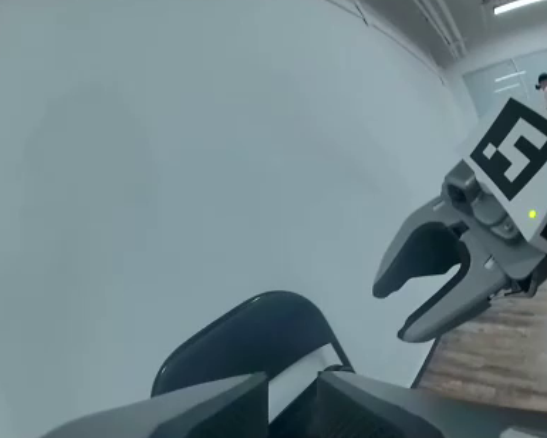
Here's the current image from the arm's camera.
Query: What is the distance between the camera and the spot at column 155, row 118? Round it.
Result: It's roughly 41 centimetres from the lens.
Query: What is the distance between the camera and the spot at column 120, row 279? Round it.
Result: It's roughly 33 centimetres from the lens.
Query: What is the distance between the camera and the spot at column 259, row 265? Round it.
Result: It's roughly 47 centimetres from the lens.
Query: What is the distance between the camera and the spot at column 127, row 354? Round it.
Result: It's roughly 30 centimetres from the lens.
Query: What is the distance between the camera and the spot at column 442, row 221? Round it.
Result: It's roughly 16 centimetres from the lens.
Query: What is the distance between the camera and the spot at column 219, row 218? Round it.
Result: It's roughly 44 centimetres from the lens.
